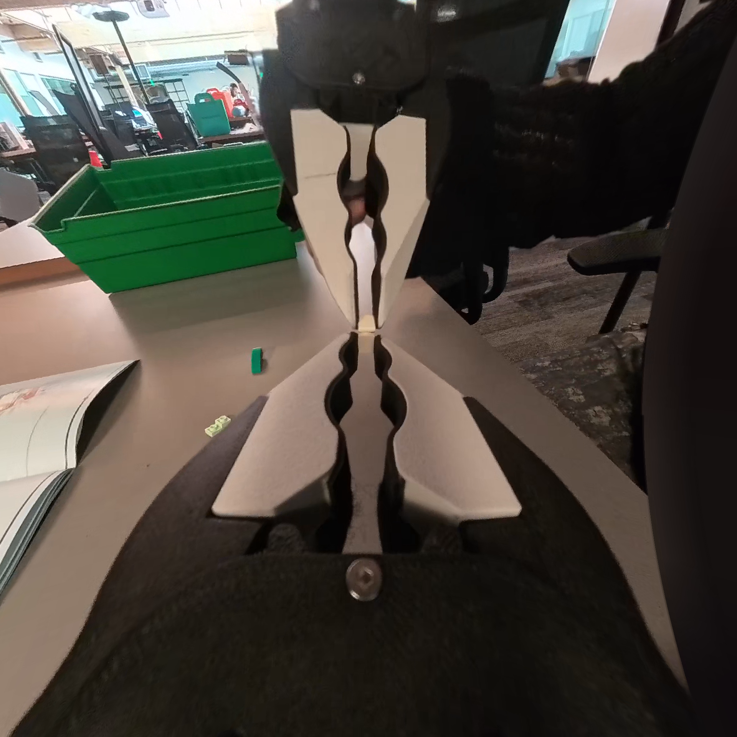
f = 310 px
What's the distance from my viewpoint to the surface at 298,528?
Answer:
6.7 centimeters
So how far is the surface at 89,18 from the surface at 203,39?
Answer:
144.4 centimeters
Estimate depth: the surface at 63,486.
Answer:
20.2 centimeters
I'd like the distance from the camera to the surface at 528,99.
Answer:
24.6 centimeters
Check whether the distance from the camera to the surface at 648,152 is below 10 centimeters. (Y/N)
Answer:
N
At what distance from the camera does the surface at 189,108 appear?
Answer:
296.0 centimeters
